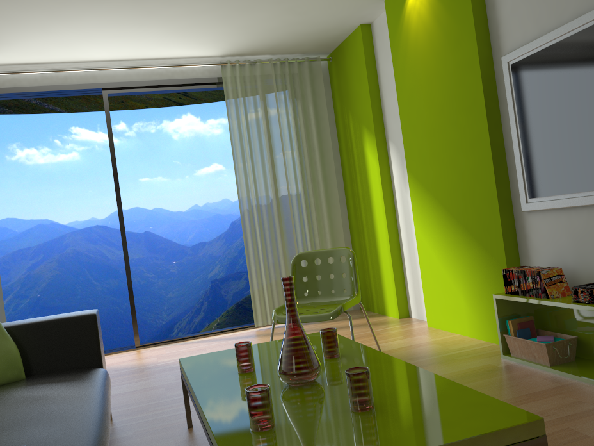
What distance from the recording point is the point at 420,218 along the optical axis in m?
4.45

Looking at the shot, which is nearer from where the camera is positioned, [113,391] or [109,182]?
[113,391]

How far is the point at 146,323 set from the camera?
11231 millimetres

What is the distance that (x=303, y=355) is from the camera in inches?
81.1

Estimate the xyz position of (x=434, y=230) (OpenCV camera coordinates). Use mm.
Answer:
(1032, 55, 4263)

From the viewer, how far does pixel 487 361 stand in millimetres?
3327

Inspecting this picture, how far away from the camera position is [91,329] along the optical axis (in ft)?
9.68

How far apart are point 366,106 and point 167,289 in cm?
741

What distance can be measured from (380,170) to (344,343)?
8.53 ft

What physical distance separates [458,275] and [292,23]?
2495mm

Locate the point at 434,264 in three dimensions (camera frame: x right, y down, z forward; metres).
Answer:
(1.05, 0.32, 4.32)

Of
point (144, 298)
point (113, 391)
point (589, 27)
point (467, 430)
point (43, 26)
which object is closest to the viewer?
point (467, 430)

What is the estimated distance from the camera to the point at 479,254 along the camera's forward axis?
12.3 feet

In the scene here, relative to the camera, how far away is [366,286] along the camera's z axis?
565cm

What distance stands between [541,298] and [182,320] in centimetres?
928

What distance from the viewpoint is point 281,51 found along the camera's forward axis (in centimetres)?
552

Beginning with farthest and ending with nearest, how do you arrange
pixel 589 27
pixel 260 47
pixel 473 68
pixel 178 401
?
1. pixel 260 47
2. pixel 473 68
3. pixel 178 401
4. pixel 589 27

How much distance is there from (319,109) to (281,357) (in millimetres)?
3984

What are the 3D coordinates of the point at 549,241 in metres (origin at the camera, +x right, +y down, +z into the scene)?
(1.45, 0.10, 3.25)

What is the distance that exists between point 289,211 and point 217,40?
5.62 ft

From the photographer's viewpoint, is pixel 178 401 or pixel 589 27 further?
pixel 178 401

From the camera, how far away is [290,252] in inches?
219

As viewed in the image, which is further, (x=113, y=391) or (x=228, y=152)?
(x=228, y=152)
